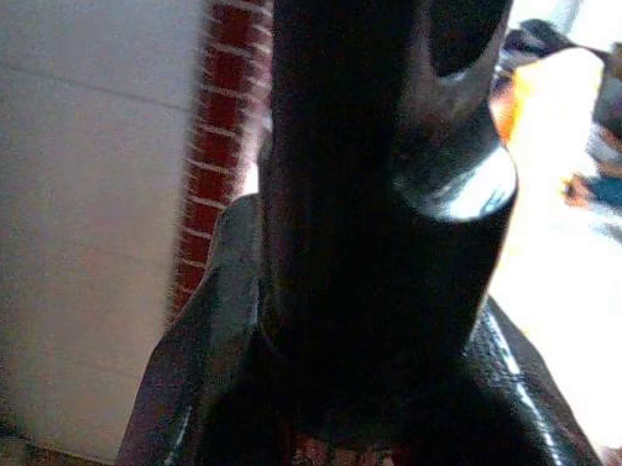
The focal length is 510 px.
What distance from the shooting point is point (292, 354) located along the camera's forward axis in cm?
5.9

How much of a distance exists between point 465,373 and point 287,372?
0.021 metres

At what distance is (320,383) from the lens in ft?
0.196

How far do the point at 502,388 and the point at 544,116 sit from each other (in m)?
1.165

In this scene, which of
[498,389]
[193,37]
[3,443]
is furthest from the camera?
[3,443]

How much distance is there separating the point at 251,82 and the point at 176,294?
0.335 m

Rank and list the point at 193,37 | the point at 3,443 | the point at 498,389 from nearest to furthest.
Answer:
1. the point at 498,389
2. the point at 193,37
3. the point at 3,443

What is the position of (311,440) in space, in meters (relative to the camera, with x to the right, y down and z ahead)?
(0.000, 0.027, 0.065)

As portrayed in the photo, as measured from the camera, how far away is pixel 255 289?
0.067 m

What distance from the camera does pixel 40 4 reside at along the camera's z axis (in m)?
0.547

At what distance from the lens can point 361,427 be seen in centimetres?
6.3

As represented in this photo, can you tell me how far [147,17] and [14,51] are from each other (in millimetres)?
176

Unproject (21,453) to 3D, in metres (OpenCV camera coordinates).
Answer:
(-0.523, 0.398, 0.905)

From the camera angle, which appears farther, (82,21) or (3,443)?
(3,443)

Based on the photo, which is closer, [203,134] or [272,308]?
[272,308]

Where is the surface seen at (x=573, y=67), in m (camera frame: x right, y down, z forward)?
(0.561, -0.355, 1.079)

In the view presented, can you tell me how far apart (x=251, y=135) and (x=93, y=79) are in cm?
20.0

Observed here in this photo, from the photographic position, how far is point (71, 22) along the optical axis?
0.554m

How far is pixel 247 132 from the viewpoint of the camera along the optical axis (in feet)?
1.960

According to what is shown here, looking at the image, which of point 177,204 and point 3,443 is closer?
point 177,204

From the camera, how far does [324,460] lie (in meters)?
0.068

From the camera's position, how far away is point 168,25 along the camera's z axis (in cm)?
54.3
